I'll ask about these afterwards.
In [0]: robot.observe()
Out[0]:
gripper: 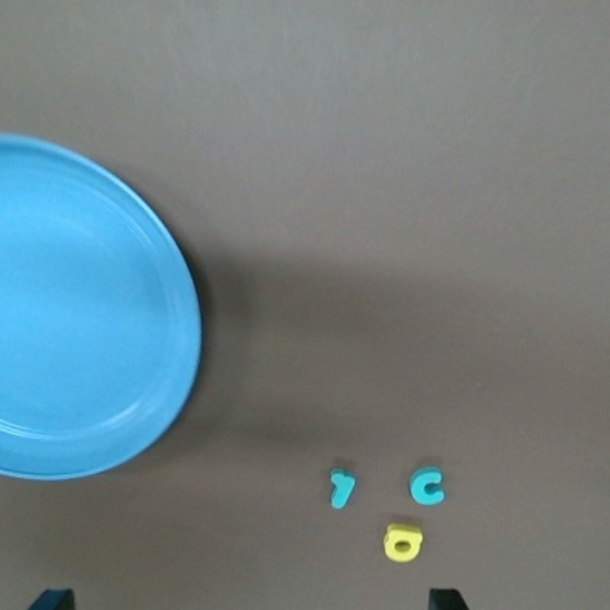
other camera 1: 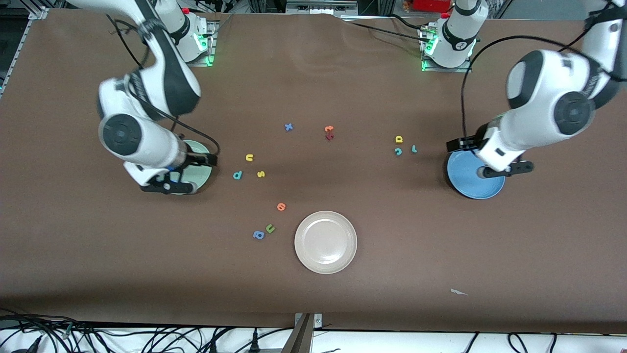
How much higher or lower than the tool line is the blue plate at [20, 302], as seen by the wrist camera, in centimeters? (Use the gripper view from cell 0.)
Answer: You need 8.9 cm up.
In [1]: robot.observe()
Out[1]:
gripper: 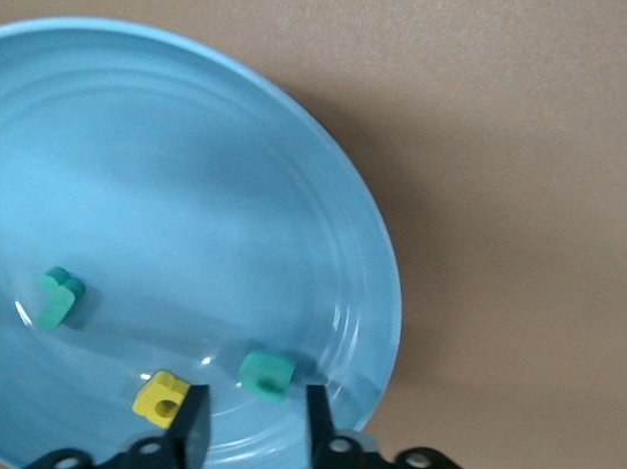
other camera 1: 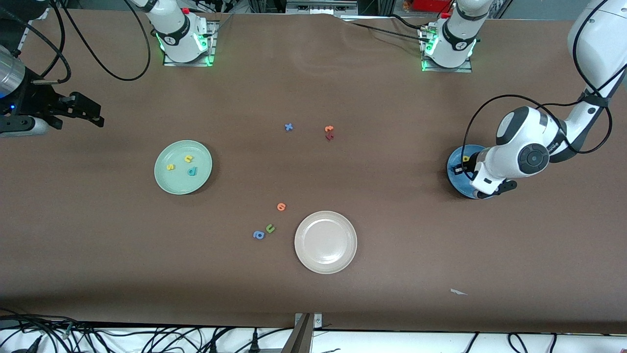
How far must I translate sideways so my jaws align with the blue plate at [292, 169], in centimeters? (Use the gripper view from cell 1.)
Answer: 1.3 cm right to line up with the blue plate at [292, 169].
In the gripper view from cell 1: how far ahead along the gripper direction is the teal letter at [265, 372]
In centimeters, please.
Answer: Looks like 1.9 cm.
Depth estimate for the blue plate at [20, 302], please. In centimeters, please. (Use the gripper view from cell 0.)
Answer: The blue plate at [20, 302] sits about 35.0 cm away.
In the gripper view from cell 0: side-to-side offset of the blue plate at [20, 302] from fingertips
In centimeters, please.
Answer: 14.9 cm left.
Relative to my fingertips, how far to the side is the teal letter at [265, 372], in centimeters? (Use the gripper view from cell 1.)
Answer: Something like 0.3 cm right.
